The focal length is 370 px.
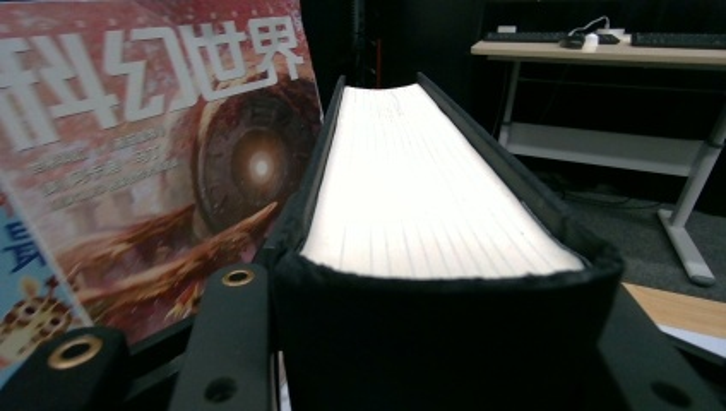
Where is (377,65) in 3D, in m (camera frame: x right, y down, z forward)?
(0.076, -0.692, 1.844)

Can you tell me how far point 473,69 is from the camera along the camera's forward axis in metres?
1.472

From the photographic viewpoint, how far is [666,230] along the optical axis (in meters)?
1.547

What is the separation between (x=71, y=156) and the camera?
163 millimetres

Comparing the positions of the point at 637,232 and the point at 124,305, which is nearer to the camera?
the point at 124,305

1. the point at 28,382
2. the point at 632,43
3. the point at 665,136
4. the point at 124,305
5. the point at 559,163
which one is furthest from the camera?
the point at 559,163

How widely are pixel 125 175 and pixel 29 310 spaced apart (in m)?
0.099

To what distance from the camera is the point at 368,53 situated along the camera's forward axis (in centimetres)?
186.1

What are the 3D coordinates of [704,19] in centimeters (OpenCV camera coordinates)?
(126.6, -68.7, 137.4)

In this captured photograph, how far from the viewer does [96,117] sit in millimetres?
169

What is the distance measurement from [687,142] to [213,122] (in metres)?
1.870

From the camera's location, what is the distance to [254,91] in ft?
0.771

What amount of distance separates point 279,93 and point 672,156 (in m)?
1.812

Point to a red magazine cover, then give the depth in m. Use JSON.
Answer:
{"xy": [172, 146], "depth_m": 0.197}

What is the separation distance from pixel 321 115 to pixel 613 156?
1.707m

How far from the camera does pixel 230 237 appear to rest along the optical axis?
23.1 centimetres

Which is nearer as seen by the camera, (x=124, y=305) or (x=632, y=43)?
(x=124, y=305)

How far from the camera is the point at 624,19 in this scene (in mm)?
1448
